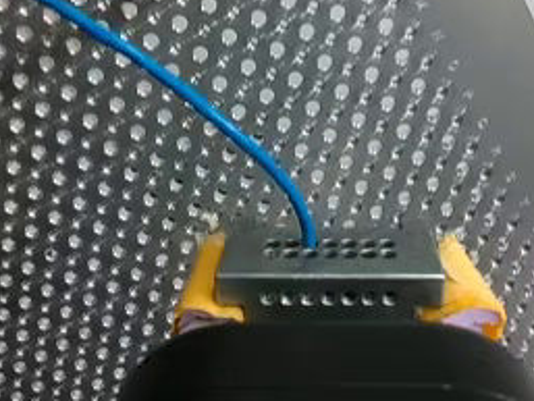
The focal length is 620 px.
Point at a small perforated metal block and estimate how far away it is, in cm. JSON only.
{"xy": [368, 275], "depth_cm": 10.7}
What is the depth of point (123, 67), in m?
0.365
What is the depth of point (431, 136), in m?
0.376
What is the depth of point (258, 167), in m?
0.387
